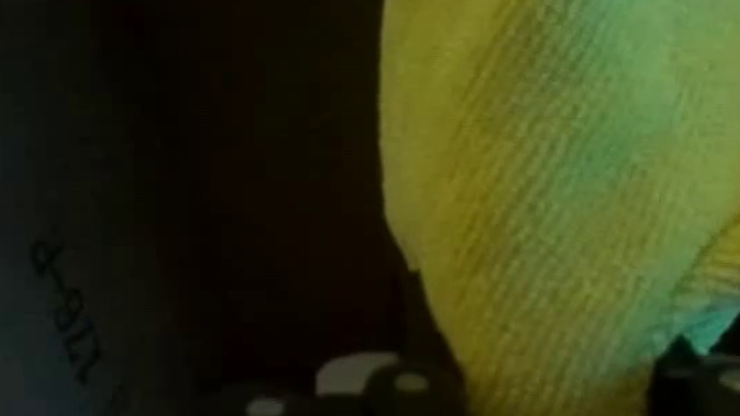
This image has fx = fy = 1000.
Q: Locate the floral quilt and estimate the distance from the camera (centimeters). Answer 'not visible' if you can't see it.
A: not visible
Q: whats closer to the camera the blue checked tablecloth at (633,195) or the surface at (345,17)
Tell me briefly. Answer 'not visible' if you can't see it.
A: not visible
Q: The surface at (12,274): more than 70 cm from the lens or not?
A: no
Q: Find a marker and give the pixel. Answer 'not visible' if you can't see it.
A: not visible
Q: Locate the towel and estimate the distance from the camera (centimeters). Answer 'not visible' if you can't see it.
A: (618,43), 13.7 cm
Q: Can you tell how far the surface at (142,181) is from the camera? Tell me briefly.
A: The depth is 51.6 cm.
